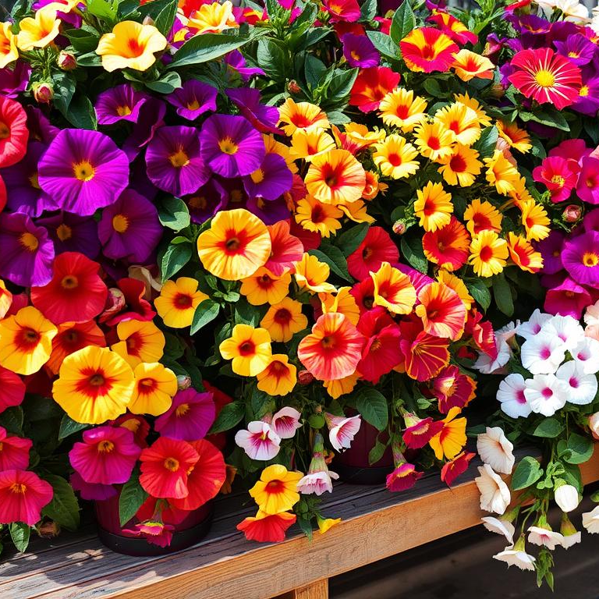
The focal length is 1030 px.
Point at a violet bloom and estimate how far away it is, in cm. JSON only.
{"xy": [83, 171], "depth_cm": 97.9}
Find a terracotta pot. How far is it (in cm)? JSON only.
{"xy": [140, 544], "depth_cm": 104.7}
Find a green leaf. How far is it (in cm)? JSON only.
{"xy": [205, 48], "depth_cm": 104.3}
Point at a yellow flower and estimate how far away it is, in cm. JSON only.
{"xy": [93, 385], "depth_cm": 97.5}
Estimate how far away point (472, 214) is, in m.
1.220
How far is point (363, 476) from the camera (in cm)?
119.7
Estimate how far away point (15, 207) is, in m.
0.971
